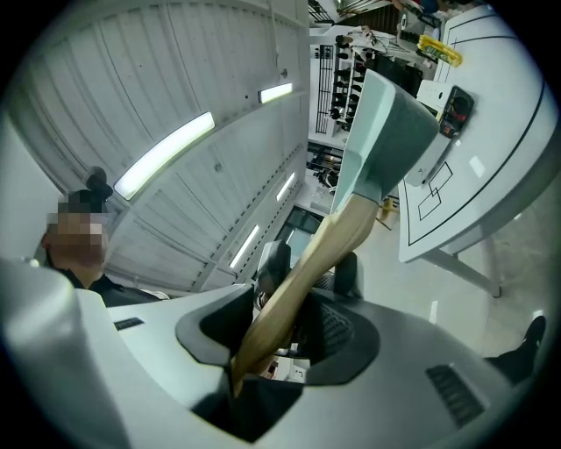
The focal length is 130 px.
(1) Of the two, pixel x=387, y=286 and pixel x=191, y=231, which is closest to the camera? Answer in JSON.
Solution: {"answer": "pixel x=387, y=286"}
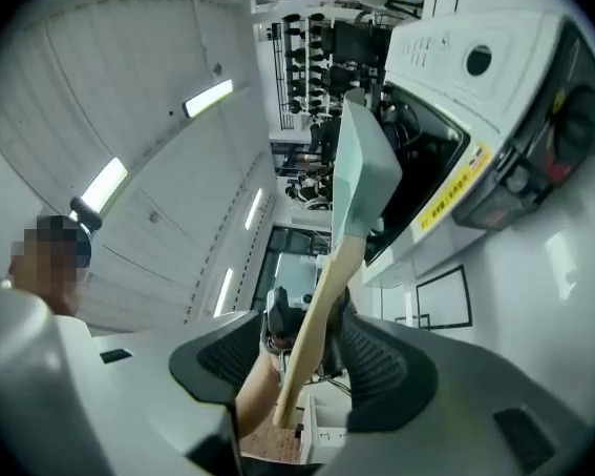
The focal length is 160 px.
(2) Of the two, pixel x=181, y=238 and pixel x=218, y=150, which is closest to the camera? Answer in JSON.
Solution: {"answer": "pixel x=181, y=238"}
